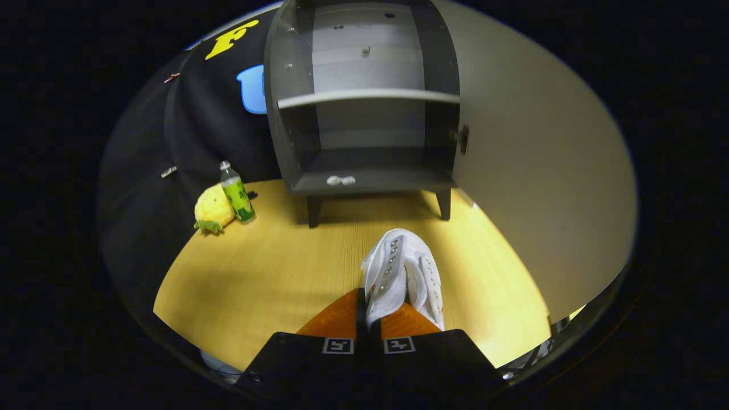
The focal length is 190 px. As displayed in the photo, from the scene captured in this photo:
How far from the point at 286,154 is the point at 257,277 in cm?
29.3

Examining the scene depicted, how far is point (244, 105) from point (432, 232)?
0.844m

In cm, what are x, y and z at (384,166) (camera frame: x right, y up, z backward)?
(3.6, 12.6, -43.4)

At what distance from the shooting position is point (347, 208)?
19.48 inches

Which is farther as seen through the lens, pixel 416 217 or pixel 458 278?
pixel 416 217

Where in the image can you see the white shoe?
(404, 270)

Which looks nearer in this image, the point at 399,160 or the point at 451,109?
the point at 451,109

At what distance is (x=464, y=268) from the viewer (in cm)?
31.2

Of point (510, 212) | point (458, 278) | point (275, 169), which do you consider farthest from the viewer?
point (275, 169)

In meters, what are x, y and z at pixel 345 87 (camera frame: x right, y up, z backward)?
(-0.075, 0.440, -0.449)

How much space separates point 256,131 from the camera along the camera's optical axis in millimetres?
581

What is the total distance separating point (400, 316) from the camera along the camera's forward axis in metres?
0.093

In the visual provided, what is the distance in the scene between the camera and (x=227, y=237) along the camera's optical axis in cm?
41.3

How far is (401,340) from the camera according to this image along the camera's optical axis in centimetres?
6.2

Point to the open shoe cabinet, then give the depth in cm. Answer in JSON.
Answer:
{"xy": [364, 108], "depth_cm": 49.6}

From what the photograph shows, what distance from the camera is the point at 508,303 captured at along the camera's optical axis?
0.748 ft

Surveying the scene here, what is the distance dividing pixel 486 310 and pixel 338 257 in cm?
30.7

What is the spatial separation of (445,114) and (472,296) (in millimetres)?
438

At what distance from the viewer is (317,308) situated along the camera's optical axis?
26.5 cm
